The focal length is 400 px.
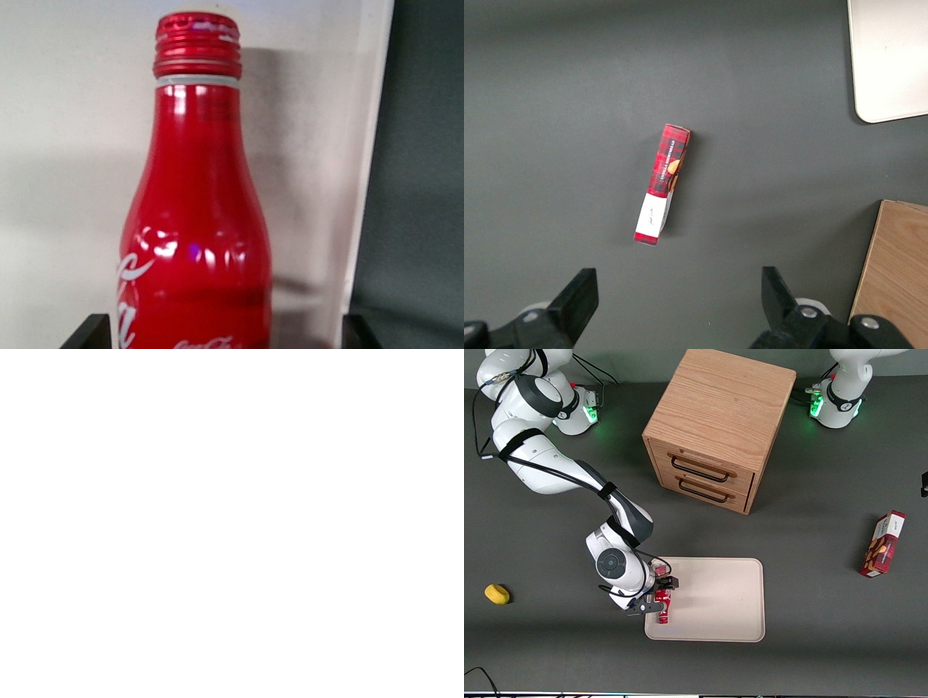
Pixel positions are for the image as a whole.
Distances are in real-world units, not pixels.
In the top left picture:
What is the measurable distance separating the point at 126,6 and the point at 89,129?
0.179 feet

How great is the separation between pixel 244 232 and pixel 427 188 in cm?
8.1

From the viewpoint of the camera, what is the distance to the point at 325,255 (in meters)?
0.159

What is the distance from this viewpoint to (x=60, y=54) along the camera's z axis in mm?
176

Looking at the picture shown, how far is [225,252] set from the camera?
11.4 cm

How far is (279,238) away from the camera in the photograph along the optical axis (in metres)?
0.163

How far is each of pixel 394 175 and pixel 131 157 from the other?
4.32 inches

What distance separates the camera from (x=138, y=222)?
0.394 feet

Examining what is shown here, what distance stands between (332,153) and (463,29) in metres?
0.067

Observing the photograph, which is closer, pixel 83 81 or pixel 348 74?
pixel 348 74

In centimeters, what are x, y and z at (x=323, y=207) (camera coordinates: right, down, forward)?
(3.7, 1.4, 15.9)

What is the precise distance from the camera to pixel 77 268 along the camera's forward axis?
18.1 centimetres

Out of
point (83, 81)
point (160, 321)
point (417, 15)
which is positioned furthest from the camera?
point (83, 81)

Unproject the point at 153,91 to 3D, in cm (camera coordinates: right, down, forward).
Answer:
(-3.3, -3.5, 16.9)

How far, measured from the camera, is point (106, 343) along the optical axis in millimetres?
136

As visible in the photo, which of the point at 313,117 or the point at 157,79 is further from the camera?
the point at 313,117

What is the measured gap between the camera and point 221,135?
12.0 cm
